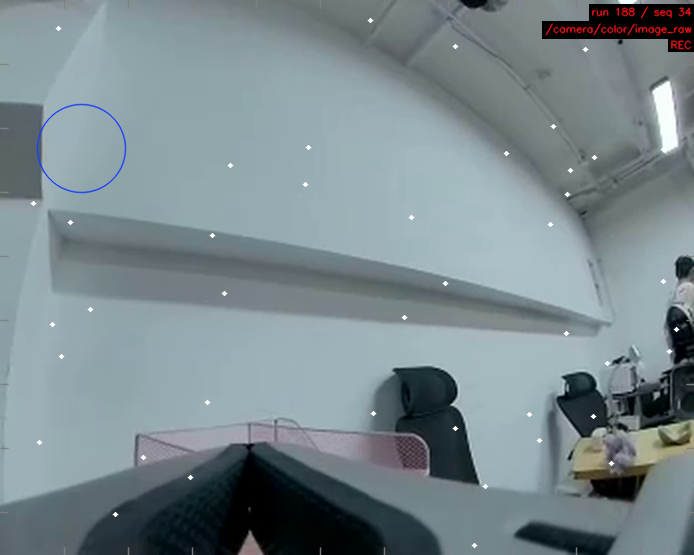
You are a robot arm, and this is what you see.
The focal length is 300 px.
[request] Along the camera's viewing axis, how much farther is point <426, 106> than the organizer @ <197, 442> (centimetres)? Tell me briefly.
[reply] About 151.3 centimeters.
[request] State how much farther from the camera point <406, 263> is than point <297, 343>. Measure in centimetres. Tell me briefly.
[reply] Estimated 21.9 centimeters.
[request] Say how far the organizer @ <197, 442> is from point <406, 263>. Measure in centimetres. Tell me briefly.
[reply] approx 91.4 centimeters
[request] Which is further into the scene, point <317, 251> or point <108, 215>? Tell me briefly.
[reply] Point <317, 251>, by depth.
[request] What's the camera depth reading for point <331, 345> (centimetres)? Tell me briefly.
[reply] Point <331, 345> sits about 98.6 centimeters away.
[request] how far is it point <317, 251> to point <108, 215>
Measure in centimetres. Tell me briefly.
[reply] My estimate is 57.5 centimeters.
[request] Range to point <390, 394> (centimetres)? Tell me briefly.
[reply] I'd say 108.7 centimeters.
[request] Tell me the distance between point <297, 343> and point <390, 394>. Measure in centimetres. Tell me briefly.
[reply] Looks like 42.6 centimeters.
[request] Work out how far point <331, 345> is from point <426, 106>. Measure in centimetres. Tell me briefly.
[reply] About 169.4 centimeters apart.
